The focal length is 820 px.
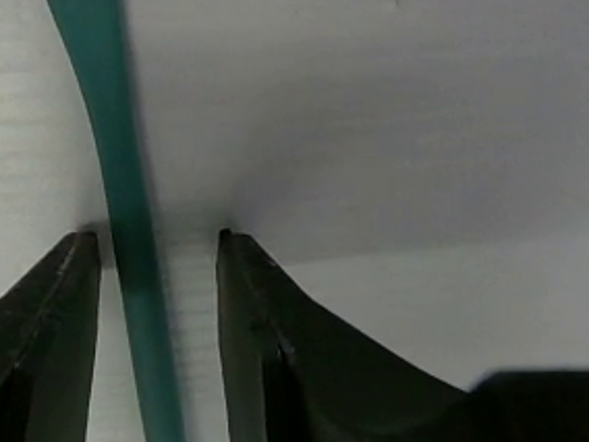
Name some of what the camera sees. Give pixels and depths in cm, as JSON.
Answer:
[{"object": "teal knife", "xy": [88, 36], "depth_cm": 12.3}]

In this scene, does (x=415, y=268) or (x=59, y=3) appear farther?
(x=415, y=268)

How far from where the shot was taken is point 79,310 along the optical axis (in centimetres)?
11.7

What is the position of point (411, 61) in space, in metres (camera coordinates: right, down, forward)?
(0.018, -0.026, 0.134)

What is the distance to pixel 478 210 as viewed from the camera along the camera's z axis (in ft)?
0.50

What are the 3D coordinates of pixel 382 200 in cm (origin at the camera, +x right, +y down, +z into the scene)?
(1.5, -0.4, 14.8)

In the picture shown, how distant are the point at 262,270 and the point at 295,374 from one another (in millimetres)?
38

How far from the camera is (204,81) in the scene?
13.0 centimetres

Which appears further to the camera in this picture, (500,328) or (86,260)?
(500,328)

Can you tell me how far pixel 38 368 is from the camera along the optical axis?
8.4 centimetres

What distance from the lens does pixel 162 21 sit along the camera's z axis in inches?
4.88

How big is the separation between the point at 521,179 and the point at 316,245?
3.7 cm

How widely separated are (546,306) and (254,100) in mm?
72

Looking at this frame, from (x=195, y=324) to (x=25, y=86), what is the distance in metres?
0.06

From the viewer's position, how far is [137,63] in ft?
0.42

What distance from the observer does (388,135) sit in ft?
0.46

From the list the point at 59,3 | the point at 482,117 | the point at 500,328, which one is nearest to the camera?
the point at 59,3

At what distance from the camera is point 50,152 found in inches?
5.27
